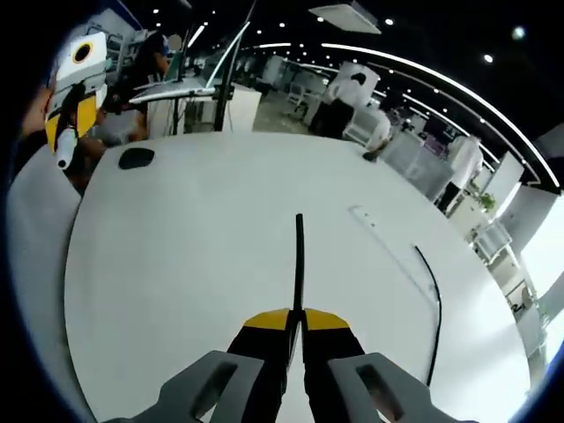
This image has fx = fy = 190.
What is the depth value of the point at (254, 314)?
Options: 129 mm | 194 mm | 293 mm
194 mm

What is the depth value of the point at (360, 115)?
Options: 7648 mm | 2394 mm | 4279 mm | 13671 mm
2394 mm

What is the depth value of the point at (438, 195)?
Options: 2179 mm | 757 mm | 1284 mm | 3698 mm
757 mm

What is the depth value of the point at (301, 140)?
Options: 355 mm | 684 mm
684 mm

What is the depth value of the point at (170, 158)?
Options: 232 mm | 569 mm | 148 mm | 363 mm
363 mm

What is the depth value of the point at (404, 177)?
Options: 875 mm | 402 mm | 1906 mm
875 mm

